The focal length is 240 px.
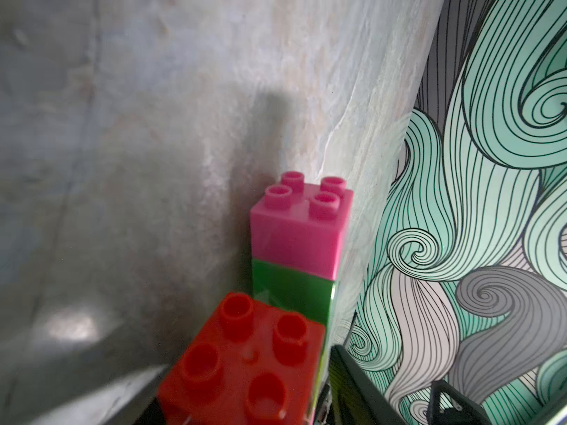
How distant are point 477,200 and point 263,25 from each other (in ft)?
1.769

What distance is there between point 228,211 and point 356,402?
0.066 metres

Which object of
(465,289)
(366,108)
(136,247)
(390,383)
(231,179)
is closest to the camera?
(136,247)

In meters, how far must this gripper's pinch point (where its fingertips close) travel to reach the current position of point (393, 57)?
0.248

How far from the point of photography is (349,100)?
0.505 feet

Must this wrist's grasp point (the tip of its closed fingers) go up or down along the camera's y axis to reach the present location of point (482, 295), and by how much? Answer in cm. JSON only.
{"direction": "down", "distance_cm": 10.8}

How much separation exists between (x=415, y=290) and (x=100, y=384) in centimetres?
65.1

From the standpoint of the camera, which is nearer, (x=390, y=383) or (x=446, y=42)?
(x=446, y=42)

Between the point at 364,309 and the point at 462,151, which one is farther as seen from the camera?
the point at 364,309

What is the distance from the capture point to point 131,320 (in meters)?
0.061

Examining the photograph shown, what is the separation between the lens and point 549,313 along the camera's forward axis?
1.551 feet

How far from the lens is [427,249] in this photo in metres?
0.542

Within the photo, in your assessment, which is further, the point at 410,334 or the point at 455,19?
the point at 410,334

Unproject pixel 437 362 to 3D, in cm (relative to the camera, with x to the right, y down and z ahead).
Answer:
(38.0, 34.9, 61.5)

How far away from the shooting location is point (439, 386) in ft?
1.162

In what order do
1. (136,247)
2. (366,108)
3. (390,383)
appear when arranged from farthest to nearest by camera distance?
(390,383) → (366,108) → (136,247)

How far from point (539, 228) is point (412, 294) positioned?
10.04 inches

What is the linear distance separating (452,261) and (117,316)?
0.617m

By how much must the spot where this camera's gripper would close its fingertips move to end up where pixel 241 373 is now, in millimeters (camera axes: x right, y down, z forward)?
(-5, -11, -31)

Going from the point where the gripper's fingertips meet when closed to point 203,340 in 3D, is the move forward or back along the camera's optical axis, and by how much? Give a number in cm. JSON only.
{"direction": "back", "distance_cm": 2.6}

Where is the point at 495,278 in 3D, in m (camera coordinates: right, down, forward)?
(0.414, 0.123, 0.498)

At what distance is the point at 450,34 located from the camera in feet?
1.342

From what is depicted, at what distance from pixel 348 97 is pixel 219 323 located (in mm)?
139

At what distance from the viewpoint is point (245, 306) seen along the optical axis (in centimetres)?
7.8

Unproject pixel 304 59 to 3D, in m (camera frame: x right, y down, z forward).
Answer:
(0.008, -0.057, 0.097)

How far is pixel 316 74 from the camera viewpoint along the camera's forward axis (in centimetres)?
10.8

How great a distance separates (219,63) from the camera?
6.3 cm
